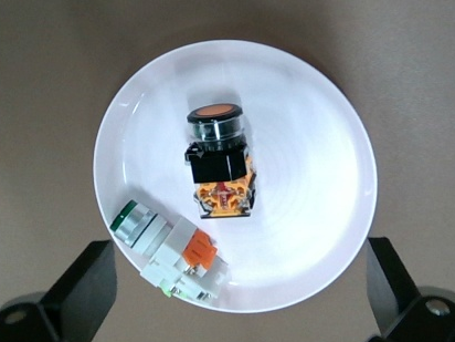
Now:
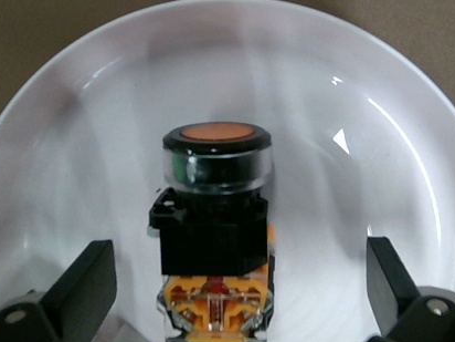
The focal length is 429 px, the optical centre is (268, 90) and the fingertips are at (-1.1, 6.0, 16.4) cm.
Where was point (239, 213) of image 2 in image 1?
[228, 150]
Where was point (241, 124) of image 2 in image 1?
[227, 104]
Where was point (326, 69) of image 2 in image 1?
[274, 73]
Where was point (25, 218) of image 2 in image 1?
[123, 165]
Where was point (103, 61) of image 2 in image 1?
[152, 79]
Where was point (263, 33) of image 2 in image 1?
[238, 57]
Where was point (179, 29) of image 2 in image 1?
[191, 58]
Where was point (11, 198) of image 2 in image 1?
[114, 156]
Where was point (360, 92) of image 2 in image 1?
[294, 84]
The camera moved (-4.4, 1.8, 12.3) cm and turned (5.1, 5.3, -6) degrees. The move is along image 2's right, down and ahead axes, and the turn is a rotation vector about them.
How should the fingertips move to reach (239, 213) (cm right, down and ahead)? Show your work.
Same point in image 1: (228, 150)
Lens distortion: small
Corrected for the turn = (228, 150) rotated by (-5.1, -5.3, 6) degrees = (178, 184)
Parallax in x = 178 - 239 = -61 px
Pixels from centre = 178 - 268 = -90 px
Depth = (focal length * move right - pixels from centre * move ahead) / parallax = (429 * (-4.4) - (-90) * 12.3) / (-61) = (-1887.6 - (-1107)) / (-61) = -780.6 / (-61) = 12.8 cm
Right of the camera = (x - centre x) * depth / focal length = (239 - 268) * 12.8 / 429 = -0.9 cm
Down from the camera = (y - centre y) * depth / focal length = (213 - 90) * 12.8 / 429 = 3.7 cm
Offset = (right, down, depth) - fingertips = (-0.9, 3.7, 12.8) - (-1.1, 6.0, 16.4) = (0.2, -2.3, -3.6) cm
Between the fingers? no
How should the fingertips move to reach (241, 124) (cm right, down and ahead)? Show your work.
Same point in image 1: (227, 104)
Lens distortion: small
Corrected for the turn = (227, 104) rotated by (-5.1, -5.3, 6) degrees = (183, 136)
Parallax in x = 183 - 241 = -58 px
Pixels from centre = 183 - 268 = -85 px
Depth = (focal length * move right - pixels from centre * move ahead) / parallax = (429 * (-4.4) - (-85) * 12.3) / (-58) = (-1887.6 - (-1045.5)) / (-58) = -842.1 / (-58) = 14.5 cm
Right of the camera = (x - centre x) * depth / focal length = (241 - 268) * 14.5 / 429 = -0.9 cm
Down from the camera = (y - centre y) * depth / focal length = (124 - 90) * 14.5 / 429 = 1.1 cm
Offset = (right, down, depth) - fingertips = (-0.9, 1.1, 14.5) - (-1.1, 6.0, 16.4) = (0.2, -4.9, -1.9) cm
Between the fingers? no
